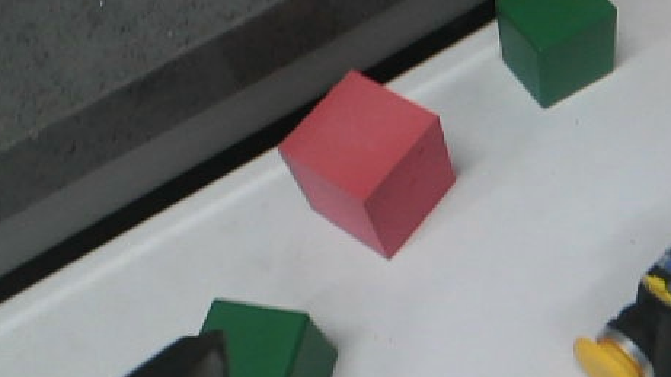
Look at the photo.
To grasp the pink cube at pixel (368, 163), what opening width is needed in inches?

About 3.1 in.

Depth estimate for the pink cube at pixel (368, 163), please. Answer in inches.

About 13.3 in.

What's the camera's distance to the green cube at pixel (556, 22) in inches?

About 14.7 in.

